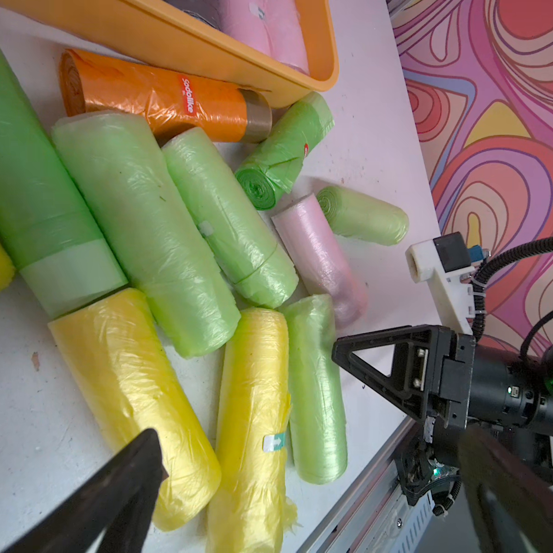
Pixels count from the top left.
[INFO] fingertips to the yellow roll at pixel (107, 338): 12.5 centimetres.
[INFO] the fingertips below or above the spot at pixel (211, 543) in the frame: Above.
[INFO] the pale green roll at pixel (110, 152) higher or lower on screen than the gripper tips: Higher.
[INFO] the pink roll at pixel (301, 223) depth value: 29.2 centimetres.
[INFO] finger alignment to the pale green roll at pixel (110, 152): Left: 10.8 centimetres; up: 6.6 centimetres.
